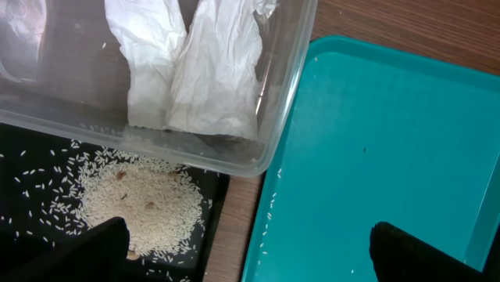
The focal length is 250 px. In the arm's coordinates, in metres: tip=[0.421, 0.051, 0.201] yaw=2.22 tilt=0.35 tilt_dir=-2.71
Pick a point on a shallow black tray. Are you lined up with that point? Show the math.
Shallow black tray: at (19, 139)
Going straight down, the gripper lands at: (239, 170)
Error right in the picture ≈ -0.239 m
Error up in the picture ≈ 0.013 m
Picture right, in the arm's axes = (cos(yaw), sin(yaw)) = (cos(2.22), sin(2.22)) = (-0.605, 0.797)
Picture up, in the arm's axes = (-sin(yaw), cos(yaw)) = (-0.797, -0.605)
Move = error right * picture right + error up * picture up = -0.239 * (-0.605, 0.797) + 0.013 * (-0.797, -0.605) = (0.134, -0.198) m
Goal = tip + move = (0.421, 0.051) + (0.134, -0.198) = (0.555, -0.147) m
Length of the move = sqrt(0.134^2 + (-0.198)^2) = 0.239 m
Lined up (within 0.02 m)? 0.239 >= 0.02, so no
